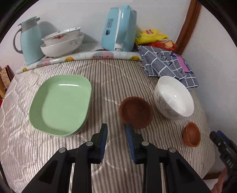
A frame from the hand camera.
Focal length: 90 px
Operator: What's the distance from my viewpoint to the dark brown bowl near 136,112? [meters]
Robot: 0.20
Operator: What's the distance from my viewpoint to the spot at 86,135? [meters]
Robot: 0.17
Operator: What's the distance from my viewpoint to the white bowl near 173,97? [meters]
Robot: 0.23
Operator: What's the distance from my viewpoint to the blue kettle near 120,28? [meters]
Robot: 0.21
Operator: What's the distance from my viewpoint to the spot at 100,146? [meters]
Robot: 0.08
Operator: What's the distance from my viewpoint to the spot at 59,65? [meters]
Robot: 0.27
